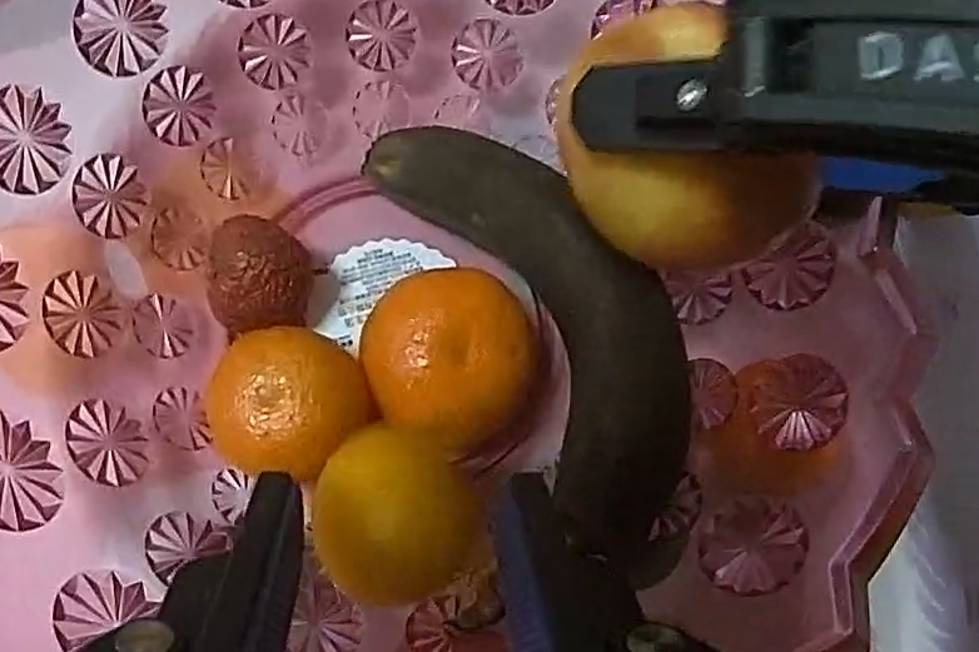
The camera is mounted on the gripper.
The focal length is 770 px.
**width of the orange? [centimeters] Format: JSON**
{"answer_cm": 4.0}

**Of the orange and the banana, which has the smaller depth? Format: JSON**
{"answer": "orange"}

